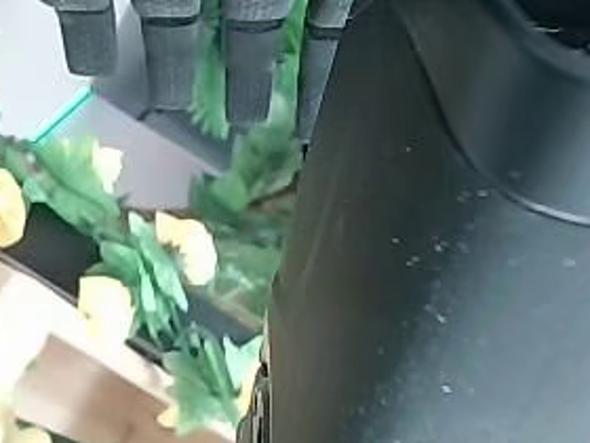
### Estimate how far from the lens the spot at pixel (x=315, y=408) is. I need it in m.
around 0.077 meters

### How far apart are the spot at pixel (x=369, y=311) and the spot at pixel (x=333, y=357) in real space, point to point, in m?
around 0.009 meters

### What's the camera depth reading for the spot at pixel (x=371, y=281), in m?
around 0.066 meters

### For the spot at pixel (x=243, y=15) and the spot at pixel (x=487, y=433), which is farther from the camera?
the spot at pixel (x=243, y=15)

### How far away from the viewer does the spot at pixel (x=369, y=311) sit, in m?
around 0.067 meters

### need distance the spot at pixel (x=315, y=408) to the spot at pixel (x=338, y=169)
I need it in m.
around 0.028 meters

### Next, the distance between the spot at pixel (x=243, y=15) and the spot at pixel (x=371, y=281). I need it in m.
around 0.089 meters

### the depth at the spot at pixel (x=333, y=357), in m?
around 0.073 meters

